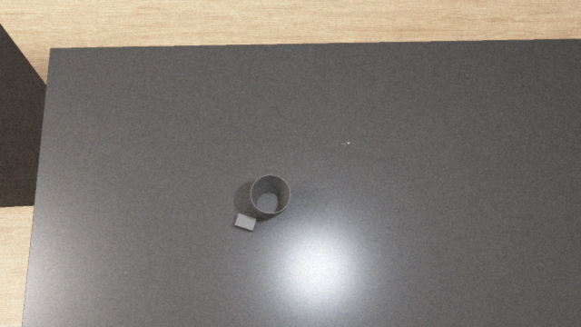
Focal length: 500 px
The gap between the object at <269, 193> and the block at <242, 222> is 0.014 m.
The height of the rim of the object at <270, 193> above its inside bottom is 0.083 m.
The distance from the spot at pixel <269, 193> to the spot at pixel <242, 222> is 0.098 m.
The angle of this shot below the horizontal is 69°.
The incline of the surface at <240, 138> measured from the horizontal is 0°.
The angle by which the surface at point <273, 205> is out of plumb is 90°.
